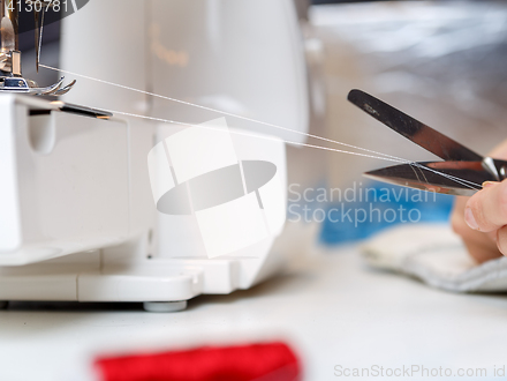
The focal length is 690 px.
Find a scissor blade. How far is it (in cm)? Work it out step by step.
Location: (413, 128)
Endpoints: (348, 94), (481, 159)
Span in the image = √((481 − 348)² + (159 − 94)²) = 148 px
True span ≈ 6.9 cm
Distance from the camera = focal length × true span / span in the image = 690 × 6.9 / 148 = 32.2 cm
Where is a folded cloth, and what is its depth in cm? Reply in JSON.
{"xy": [441, 260], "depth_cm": 42.5}
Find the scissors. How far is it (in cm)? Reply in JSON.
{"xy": [452, 152], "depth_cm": 33.9}
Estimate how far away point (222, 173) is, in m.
0.365
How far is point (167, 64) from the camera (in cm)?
40.5
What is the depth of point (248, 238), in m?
0.370
